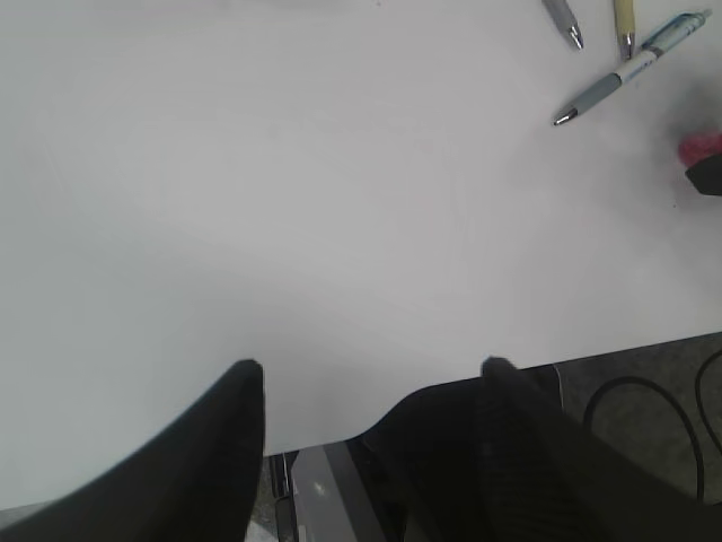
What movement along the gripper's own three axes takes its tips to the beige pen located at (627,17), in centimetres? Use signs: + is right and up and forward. 18, 9, 32
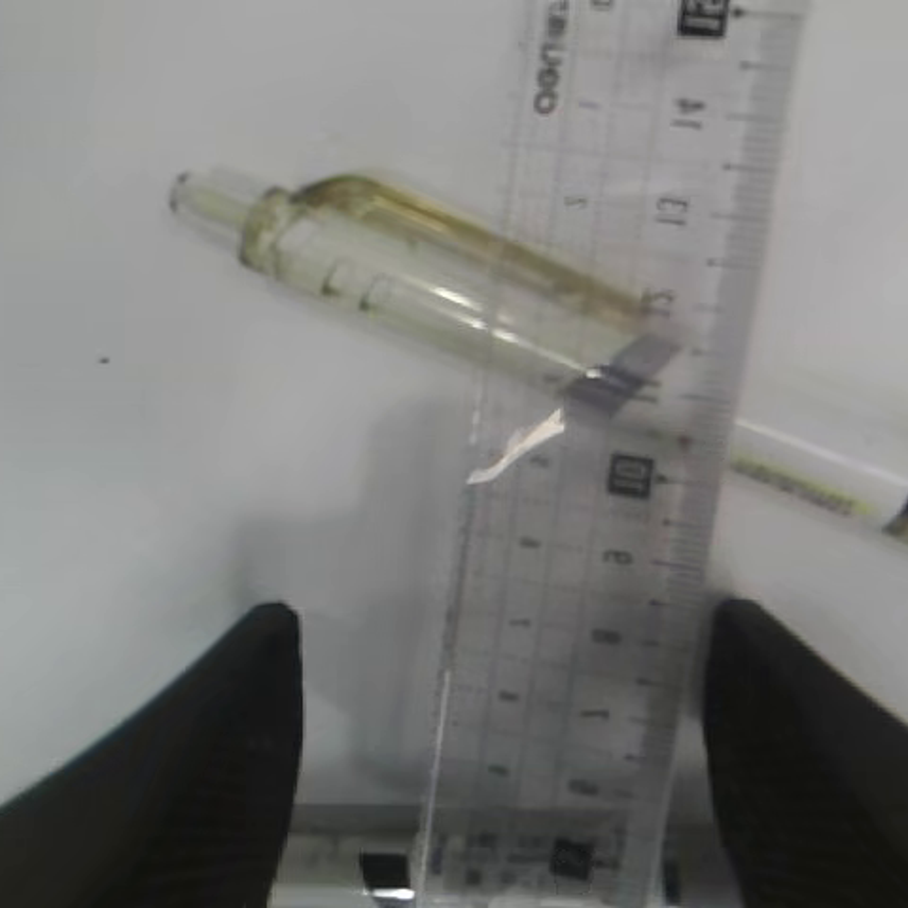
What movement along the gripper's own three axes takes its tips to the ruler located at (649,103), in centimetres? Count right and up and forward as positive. 2, 7, 2
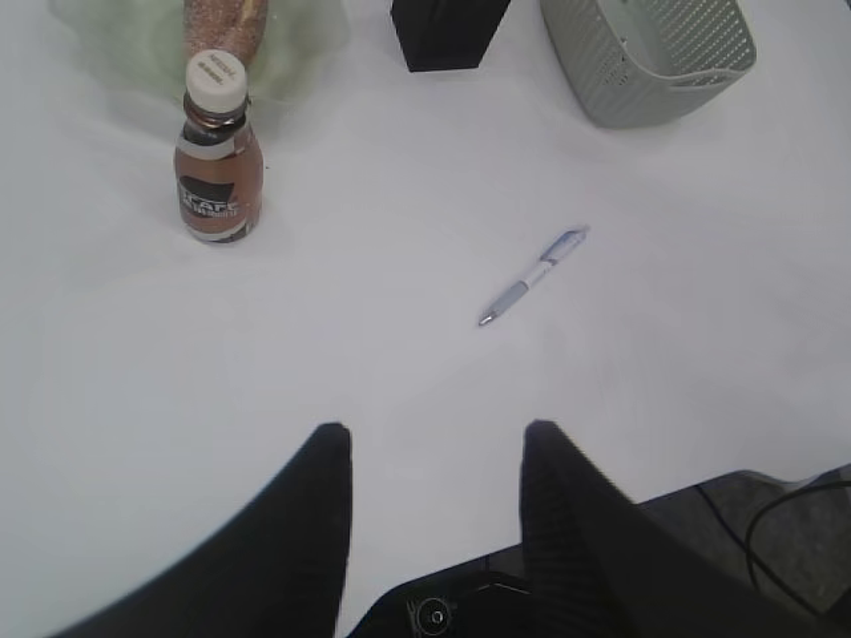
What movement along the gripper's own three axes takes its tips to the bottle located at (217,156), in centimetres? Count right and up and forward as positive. -13, 1, 31
